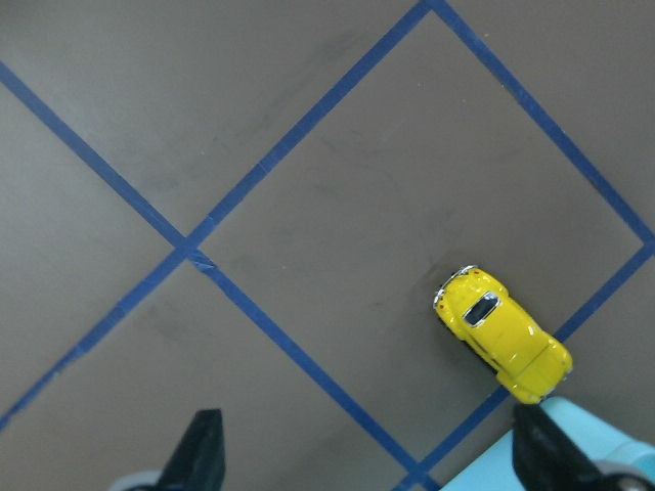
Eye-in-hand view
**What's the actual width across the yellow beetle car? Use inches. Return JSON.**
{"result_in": 1.7}

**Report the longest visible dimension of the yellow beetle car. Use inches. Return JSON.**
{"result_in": 4.0}

